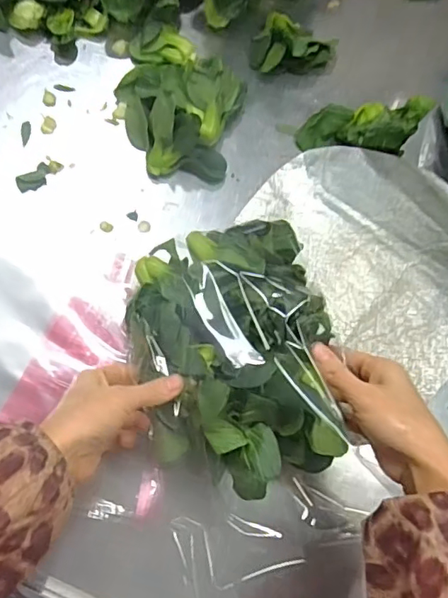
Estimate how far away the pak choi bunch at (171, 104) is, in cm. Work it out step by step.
Edges: (168, 25), (168, 177)
Physical size ≈ 16.2 cm
Apparent size = 177 − 25 = 152 px
Focal length ≈ 520 px
Distance from the camera = focal length × physical size ÷ apparent size = 520 × 16.2 ÷ 152 = 55.4 cm
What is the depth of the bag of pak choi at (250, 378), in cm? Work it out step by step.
Edges: (190, 233), (262, 499)
Physical size ≈ 22.2 cm
Apparent size = √((262 − 190)² + (499 − 233)²) = 276 px
Distance from the camera = focal length × physical size ÷ apparent size = 520 × 22.2 ÷ 276 = 41.8 cm
